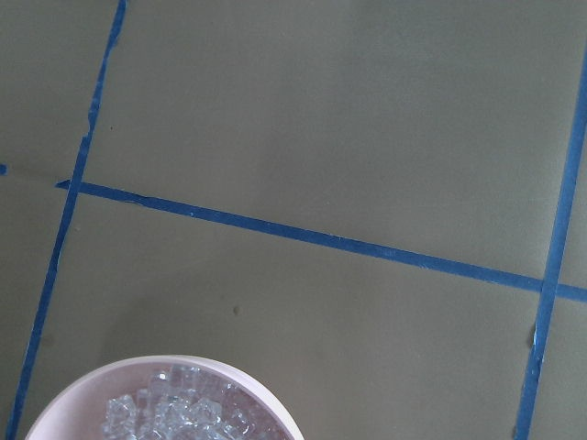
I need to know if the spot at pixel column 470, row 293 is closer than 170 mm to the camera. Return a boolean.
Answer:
False
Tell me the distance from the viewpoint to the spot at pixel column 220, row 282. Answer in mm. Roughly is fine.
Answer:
Depth: 356 mm.
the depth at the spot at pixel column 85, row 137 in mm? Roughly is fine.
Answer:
385 mm, roughly.
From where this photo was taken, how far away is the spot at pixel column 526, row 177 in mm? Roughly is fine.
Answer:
I'd estimate 331 mm.
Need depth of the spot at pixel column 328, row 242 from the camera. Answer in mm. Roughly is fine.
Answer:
About 347 mm.
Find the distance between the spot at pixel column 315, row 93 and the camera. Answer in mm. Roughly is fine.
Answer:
The spot at pixel column 315, row 93 sits about 360 mm away.
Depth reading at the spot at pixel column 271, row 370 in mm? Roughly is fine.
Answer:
Somewhere near 344 mm.
